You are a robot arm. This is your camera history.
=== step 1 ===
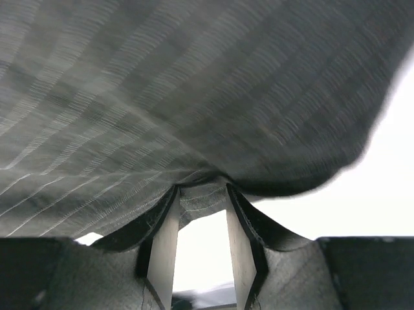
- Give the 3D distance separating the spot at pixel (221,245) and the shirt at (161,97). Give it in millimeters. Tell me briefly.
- Roughly 147 millimeters.
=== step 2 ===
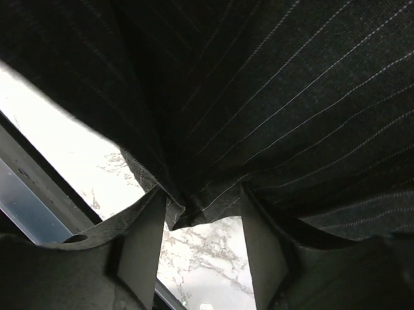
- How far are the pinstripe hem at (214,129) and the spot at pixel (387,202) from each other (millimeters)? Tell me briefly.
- Somewhere around 80 millimeters.
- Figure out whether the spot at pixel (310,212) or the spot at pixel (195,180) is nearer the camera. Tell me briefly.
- Should be the spot at pixel (310,212).
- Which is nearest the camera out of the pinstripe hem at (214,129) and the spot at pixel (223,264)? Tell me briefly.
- The pinstripe hem at (214,129), it seems.
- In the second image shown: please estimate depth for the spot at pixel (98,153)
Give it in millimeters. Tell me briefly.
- 244 millimeters, roughly.
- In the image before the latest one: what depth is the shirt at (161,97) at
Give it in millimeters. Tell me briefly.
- The depth is 108 millimeters.
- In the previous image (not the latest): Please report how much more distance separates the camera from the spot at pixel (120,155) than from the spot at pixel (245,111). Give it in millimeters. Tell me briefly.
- by 24 millimeters
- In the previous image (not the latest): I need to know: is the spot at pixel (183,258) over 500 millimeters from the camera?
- Nope.
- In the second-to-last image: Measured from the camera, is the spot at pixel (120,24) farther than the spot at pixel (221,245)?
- Nope.
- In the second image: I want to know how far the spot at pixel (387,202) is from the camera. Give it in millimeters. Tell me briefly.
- 96 millimeters from the camera.
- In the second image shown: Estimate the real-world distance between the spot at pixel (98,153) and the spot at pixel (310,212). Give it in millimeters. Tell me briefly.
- Straight line: 199 millimeters.
